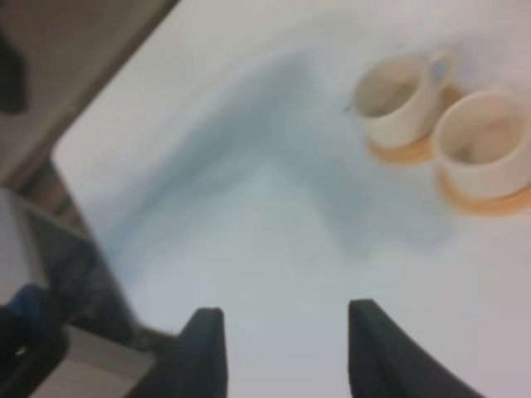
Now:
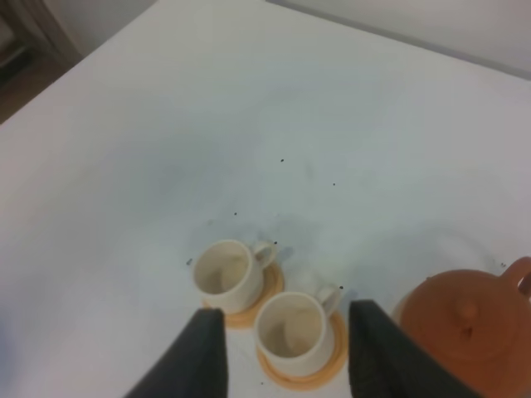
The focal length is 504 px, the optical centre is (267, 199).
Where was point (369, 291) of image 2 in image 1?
out of view
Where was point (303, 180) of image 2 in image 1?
out of view
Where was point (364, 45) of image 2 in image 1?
out of view
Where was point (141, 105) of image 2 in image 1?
out of view
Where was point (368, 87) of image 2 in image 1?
out of view
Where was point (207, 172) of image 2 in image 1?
[362, 5]
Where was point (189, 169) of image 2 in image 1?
[341, 7]
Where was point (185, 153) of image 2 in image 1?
out of view
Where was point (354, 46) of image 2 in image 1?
out of view
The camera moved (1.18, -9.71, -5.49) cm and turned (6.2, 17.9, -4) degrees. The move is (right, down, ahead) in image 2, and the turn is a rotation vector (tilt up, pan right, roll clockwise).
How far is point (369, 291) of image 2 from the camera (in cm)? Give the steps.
In image 1: out of view, so can't triangulate
Depth ≈ 40.9 cm
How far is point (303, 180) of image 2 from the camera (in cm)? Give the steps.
In image 1: out of view, so can't triangulate
Depth ≈ 49.5 cm
